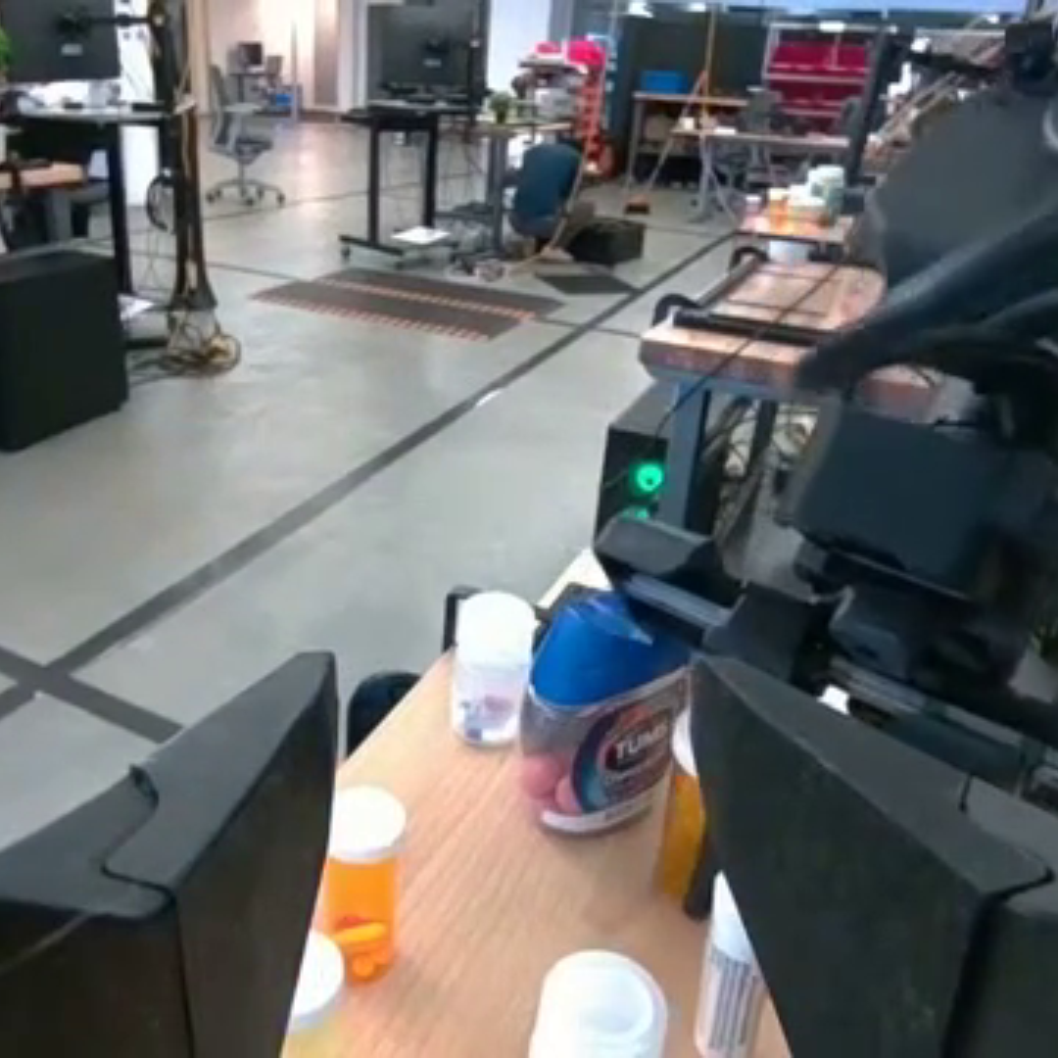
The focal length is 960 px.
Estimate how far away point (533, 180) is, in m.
5.206
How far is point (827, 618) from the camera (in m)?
0.283
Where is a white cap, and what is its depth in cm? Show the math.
Pixel: (365, 809)
Edge pixels: (368, 789), (368, 862)
Apparent span = 862 − 789 = 73 px
True span ≈ 2.3 cm
Depth = focal length × true span ÷ apparent span = 960 × 2.3 ÷ 73 = 30.2 cm
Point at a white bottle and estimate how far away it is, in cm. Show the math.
Pixel: (495, 621)
Edge pixels: (479, 745), (500, 594)
Apparent span = √((500 − 479)² + (745 − 594)²) = 152 px
True span ≈ 6.8 cm
Depth = focal length × true span ÷ apparent span = 960 × 6.8 ÷ 152 = 42.9 cm
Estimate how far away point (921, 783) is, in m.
0.074
